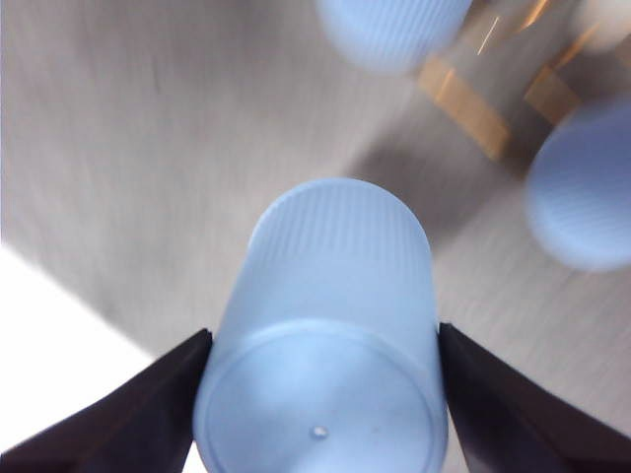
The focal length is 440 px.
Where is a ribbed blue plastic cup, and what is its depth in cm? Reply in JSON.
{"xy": [320, 381], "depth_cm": 8.9}
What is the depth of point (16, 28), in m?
0.276
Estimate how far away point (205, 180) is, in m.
0.291
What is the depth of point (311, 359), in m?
0.088
